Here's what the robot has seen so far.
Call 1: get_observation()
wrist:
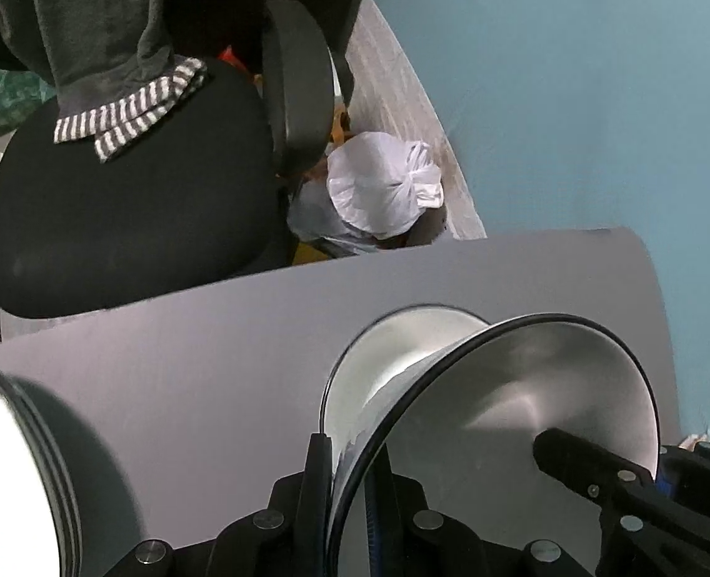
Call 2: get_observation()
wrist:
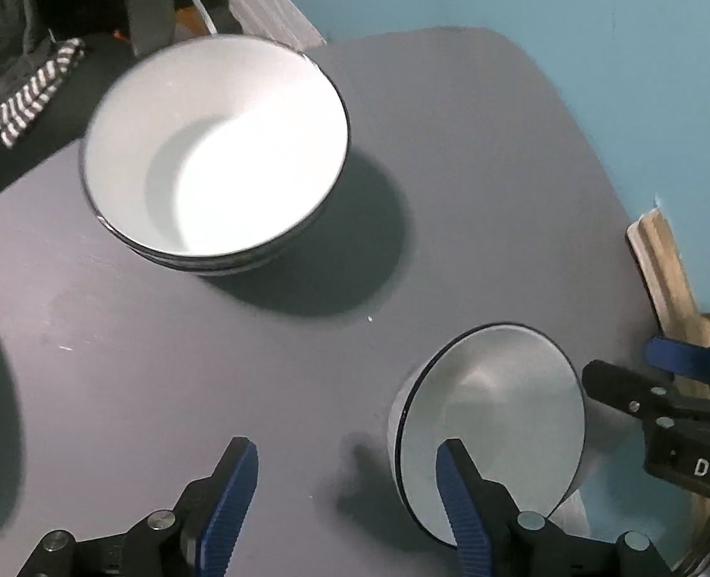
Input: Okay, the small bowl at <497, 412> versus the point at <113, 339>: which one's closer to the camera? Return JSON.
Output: {"answer": "point at <113, 339>"}
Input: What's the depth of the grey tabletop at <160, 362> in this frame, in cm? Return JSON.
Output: {"answer_cm": 17.8}
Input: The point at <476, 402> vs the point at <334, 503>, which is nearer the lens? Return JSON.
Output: {"answer": "point at <334, 503>"}
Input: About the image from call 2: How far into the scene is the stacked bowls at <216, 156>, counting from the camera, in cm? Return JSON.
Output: {"answer_cm": 19.4}
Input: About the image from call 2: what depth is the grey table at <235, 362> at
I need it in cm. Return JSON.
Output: {"answer_cm": 18.7}
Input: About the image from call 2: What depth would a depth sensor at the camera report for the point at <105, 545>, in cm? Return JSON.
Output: {"answer_cm": 5.8}
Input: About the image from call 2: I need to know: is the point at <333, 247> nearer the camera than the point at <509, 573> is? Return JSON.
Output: {"answer": false}
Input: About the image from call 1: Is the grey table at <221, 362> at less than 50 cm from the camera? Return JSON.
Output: {"answer": true}
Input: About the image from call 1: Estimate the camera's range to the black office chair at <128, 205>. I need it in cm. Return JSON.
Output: {"answer_cm": 41.9}
